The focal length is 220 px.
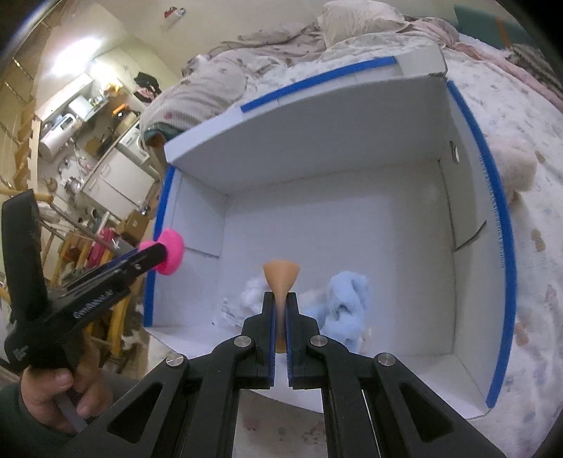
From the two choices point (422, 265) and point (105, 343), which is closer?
point (422, 265)

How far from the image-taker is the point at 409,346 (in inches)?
6.74

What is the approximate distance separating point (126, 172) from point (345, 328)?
2895 mm

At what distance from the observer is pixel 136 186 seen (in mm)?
2202

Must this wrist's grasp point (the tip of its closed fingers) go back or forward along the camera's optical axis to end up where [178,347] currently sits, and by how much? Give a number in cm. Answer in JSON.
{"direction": "forward", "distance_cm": 4.9}

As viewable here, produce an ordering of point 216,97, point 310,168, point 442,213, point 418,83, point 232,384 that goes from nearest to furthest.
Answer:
point 232,384
point 418,83
point 442,213
point 310,168
point 216,97

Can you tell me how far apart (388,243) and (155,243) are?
23.7 centimetres

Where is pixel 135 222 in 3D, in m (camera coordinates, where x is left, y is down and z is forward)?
(1.465, -0.221, 1.842)

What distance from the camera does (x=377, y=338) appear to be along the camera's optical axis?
0.19 m

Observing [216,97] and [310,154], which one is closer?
[310,154]

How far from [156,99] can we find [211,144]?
885 millimetres

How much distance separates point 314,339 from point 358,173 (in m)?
0.22

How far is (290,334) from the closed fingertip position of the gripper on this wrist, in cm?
4.6

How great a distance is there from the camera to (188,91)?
1.684 feet

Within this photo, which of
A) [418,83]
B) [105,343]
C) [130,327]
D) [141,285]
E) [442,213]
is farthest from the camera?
[141,285]

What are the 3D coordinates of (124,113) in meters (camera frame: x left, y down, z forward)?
(2.141, -1.800, 1.996)

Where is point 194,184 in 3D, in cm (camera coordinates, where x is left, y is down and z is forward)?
(12.8, -8.9, 29.6)

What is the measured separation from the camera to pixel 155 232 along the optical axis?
0.24 m

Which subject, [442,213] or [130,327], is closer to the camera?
[442,213]

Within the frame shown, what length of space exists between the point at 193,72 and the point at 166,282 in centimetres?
109.3

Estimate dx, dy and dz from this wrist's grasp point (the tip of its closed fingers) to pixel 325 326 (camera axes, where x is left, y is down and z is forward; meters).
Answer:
(-0.034, 0.027, 0.028)

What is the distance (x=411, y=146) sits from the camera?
184 mm

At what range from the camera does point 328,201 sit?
0.846 feet

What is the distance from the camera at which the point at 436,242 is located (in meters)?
0.18

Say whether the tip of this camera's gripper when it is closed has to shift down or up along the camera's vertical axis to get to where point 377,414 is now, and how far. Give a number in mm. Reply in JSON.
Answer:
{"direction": "down", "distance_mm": 18}

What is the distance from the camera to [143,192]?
90.24 inches

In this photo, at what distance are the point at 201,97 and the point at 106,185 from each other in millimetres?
2181
